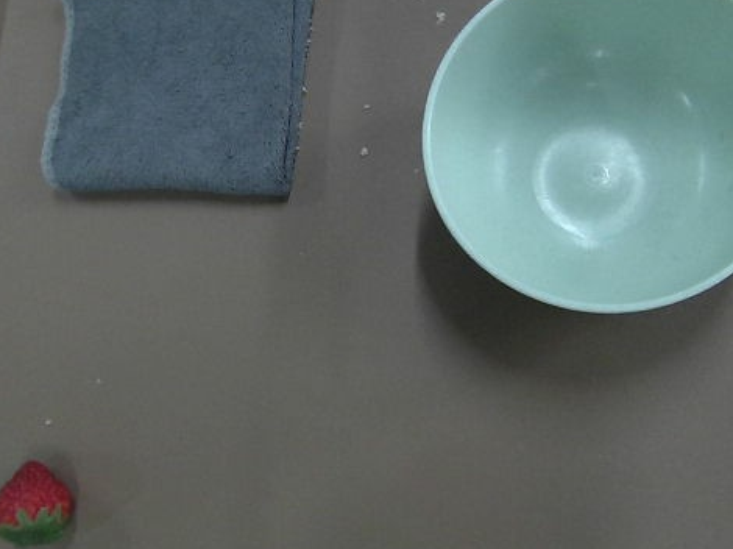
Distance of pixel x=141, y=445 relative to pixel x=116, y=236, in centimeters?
Around 10.2 cm, point to point.
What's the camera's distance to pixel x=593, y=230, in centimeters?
I'd say 30.1 cm.
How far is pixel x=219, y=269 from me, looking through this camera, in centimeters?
34.5 cm.
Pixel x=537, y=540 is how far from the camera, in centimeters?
Looks like 29.1 cm.
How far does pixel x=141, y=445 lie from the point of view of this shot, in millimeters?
338 mm or so.
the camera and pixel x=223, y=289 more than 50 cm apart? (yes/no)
No.
